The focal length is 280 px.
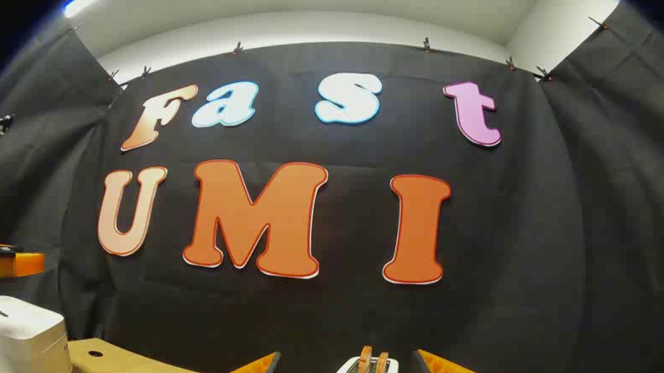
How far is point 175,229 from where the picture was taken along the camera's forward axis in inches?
26.03

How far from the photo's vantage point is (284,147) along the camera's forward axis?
0.736m

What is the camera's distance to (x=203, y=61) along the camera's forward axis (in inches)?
39.73

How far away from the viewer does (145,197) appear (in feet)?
2.312

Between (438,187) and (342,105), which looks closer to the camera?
(438,187)

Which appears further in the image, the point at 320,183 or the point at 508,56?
the point at 508,56

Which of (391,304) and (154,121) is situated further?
(154,121)

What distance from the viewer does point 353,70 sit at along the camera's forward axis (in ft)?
2.851

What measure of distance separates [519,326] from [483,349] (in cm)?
12.7

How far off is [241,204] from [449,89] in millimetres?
773

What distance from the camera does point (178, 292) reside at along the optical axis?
60.5 centimetres

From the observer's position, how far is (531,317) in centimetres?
49.8

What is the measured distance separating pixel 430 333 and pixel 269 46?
1.287m

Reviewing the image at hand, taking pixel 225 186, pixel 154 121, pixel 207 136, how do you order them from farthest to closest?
1. pixel 154 121
2. pixel 207 136
3. pixel 225 186

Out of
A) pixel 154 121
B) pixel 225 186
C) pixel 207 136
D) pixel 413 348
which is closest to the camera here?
pixel 413 348

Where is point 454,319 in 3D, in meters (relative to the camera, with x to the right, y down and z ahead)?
(0.321, 0.378, 0.563)

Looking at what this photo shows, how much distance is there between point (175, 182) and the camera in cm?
71.5

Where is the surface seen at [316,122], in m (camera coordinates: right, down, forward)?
(-0.046, -0.213, 0.769)

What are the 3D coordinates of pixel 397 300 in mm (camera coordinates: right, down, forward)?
(161, 312, 587)

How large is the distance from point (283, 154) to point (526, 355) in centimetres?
93.8

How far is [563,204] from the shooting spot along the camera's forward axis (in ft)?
2.021

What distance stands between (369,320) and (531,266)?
482mm

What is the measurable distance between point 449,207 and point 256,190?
504mm
